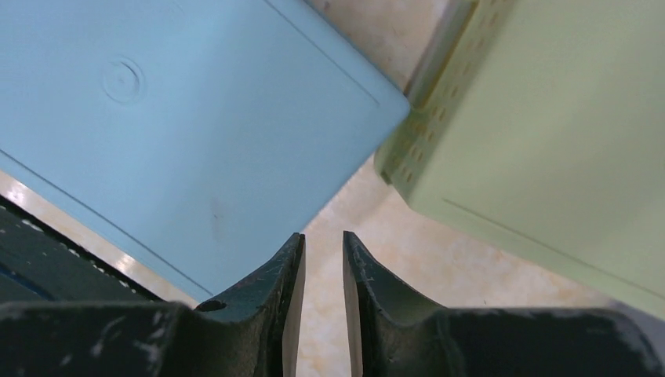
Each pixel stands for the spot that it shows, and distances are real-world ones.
Measured point to point, point (59, 63) and point (602, 104) are 0.299 meters apart.
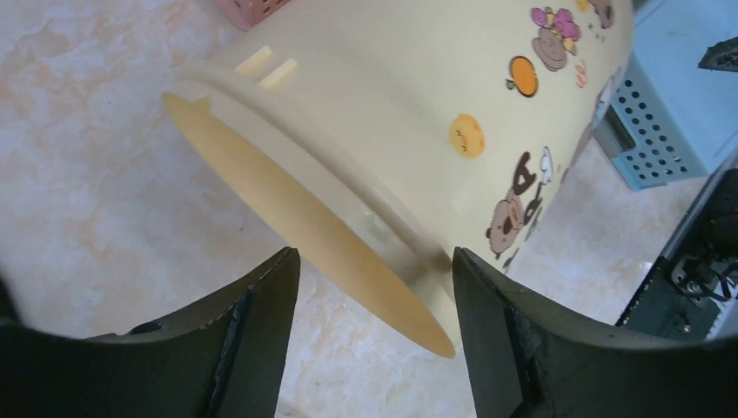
Measured point to point, point (389, 244) and point (539, 311) are 0.066 meters apart.
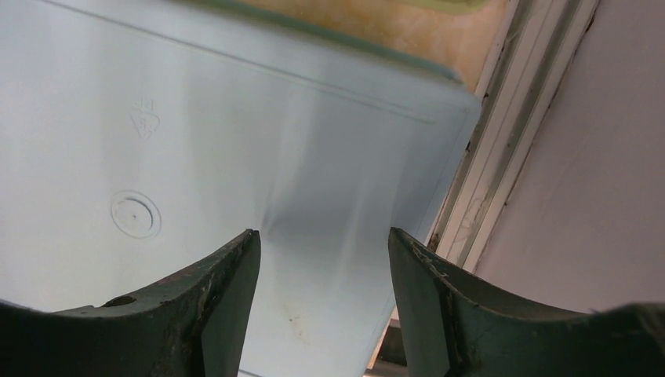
Measured point to point, point (208, 44) and point (121, 60) are 0.038 meters apart.
